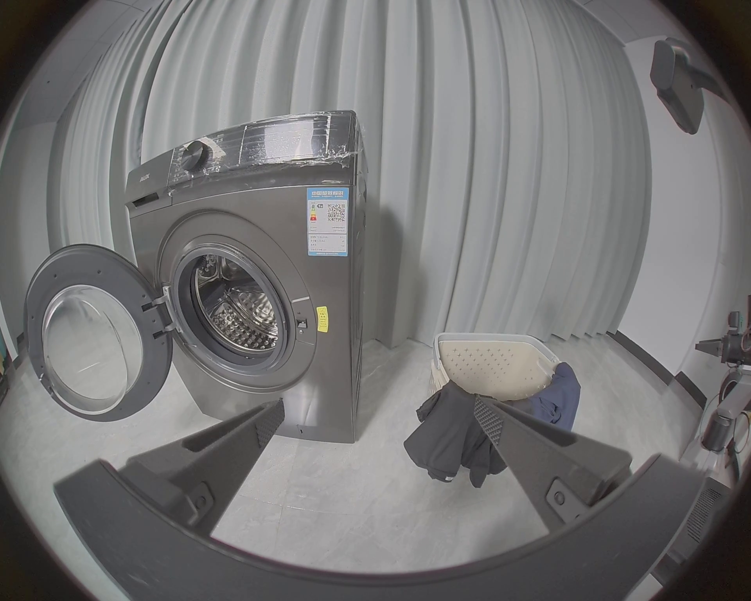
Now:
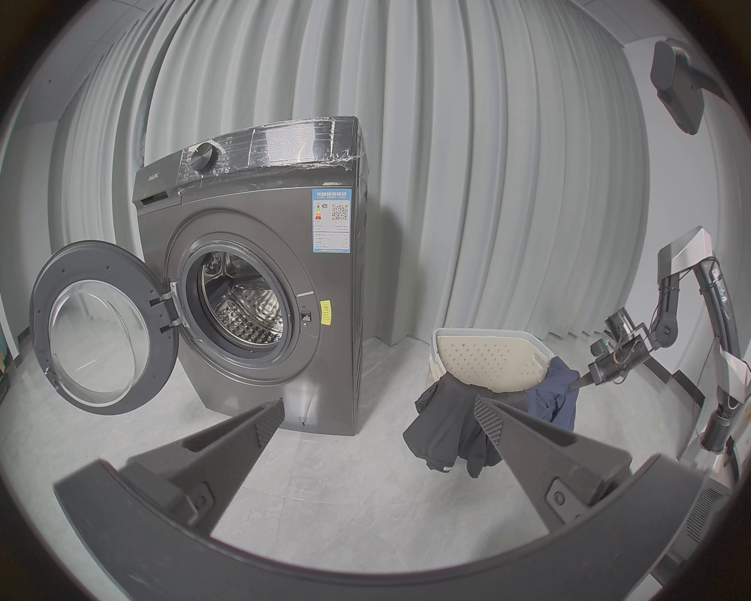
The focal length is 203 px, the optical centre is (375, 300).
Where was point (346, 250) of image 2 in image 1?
[343, 253]
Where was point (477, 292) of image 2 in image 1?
[479, 295]
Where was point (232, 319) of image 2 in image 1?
[228, 323]
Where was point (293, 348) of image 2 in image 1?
[289, 355]
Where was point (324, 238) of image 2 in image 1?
[319, 240]
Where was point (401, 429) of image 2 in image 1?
[402, 436]
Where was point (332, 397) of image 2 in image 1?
[330, 405]
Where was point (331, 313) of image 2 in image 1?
[327, 319]
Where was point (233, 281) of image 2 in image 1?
[229, 284]
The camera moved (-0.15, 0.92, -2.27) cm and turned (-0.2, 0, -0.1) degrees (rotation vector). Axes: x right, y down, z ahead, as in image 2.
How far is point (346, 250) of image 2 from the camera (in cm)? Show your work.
Match in image 1: (343, 253)
Lens distortion: small
Corrected for the turn = (343, 253) rotated by (0.2, 0, 0.1) degrees = (343, 252)
Shift in x = 343 - 346 = -3 px, too small to triangulate
Depth ≈ 35.8 cm
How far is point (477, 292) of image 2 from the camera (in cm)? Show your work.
Match in image 1: (479, 295)
Lens distortion: too large to triangulate
Depth ≈ 98.2 cm
